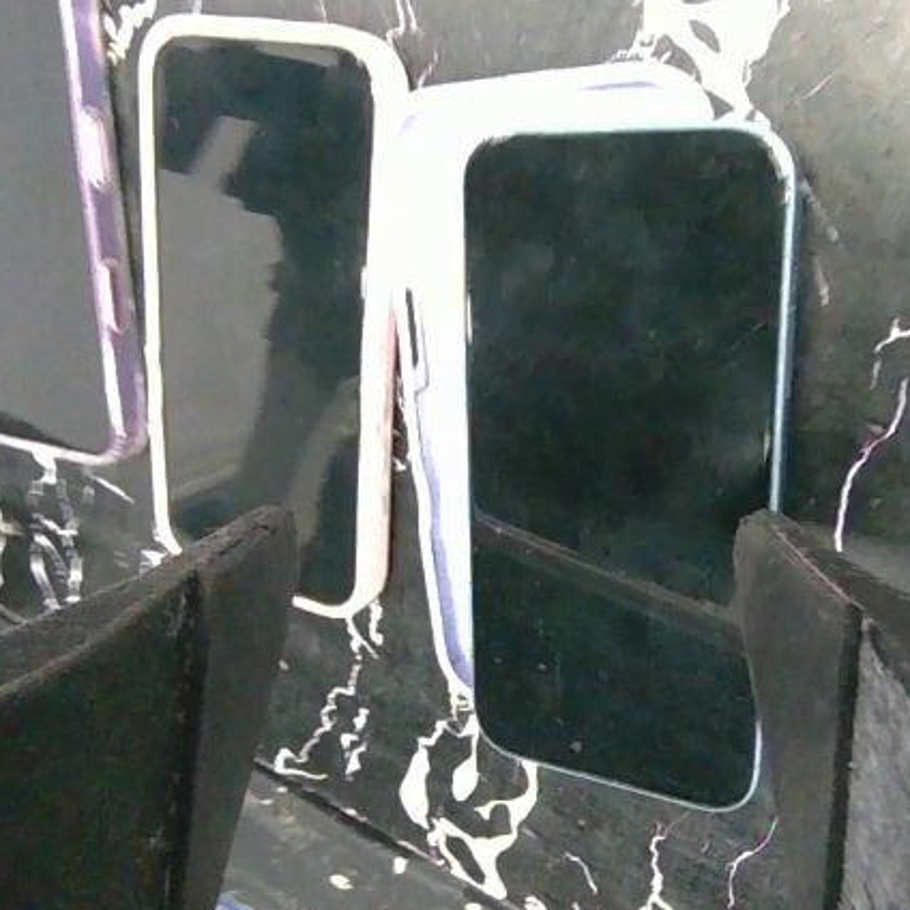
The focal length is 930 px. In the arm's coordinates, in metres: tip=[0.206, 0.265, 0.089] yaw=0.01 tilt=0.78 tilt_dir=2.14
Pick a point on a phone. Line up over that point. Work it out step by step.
Phone: pixel (267, 93)
Spot straight below the gripper: (643, 447)
Gap right in the picture: about -0.098 m
Gap up in the picture: about 0.076 m
Picture right, in the arm's axes = (cos(yaw), sin(yaw)) = (cos(0.01), sin(0.01)) = (1.000, 0.010)
Picture up, in the arm's axes = (-sin(yaw), cos(yaw)) = (-0.010, 1.000)
Move = gap right * picture right + gap up * picture up = -0.098 * (1.000, 0.010) + 0.076 * (-0.010, 1.000) = (-0.099, 0.075) m
Target = tip + move = (0.206, 0.265) + (-0.099, 0.075) = (0.107, 0.340) m
Distance to move = sqrt((-0.099)^2 + 0.075^2) = 0.124 m
Lined up before moving (within 0.02 m)? 0.124 >= 0.02, so no
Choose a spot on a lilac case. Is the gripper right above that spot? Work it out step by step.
Lilac case: pixel (89, 89)
Spot straight below the gripper: (643, 447)
Gap right in the picture: about -0.164 m
Gap up in the picture: about 0.081 m
Picture right, in the arm's axes = (cos(yaw), sin(yaw)) = (cos(0.01), sin(0.01)) = (1.000, 0.010)
Picture up, in the arm's axes = (-sin(yaw), cos(yaw)) = (-0.010, 1.000)
Move = gap right * picture right + gap up * picture up = -0.164 * (1.000, 0.010) + 0.081 * (-0.010, 1.000) = (-0.165, 0.079) m
Target = tip + move = (0.206, 0.265) + (-0.165, 0.079) = (0.041, 0.344) m
Distance to move = sqrt((-0.165)^2 + 0.079^2) = 0.183 m
Lined up (within 0.02 m)? 0.183 >= 0.02, so no
